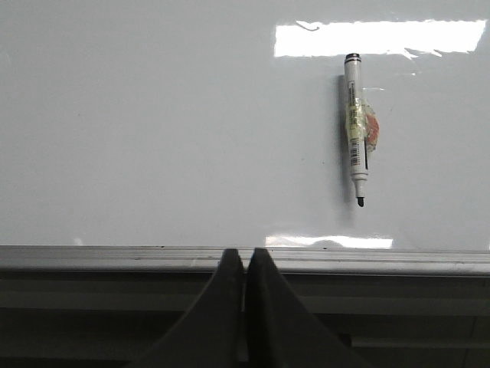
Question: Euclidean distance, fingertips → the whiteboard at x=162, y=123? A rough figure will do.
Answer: 10 inches

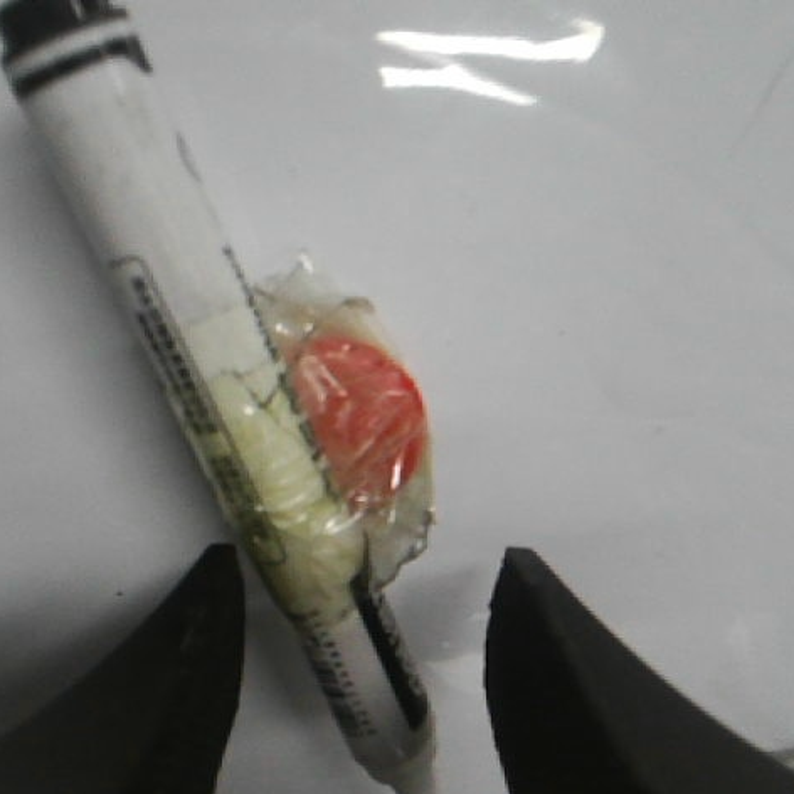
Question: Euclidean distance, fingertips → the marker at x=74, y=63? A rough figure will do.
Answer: 3 inches

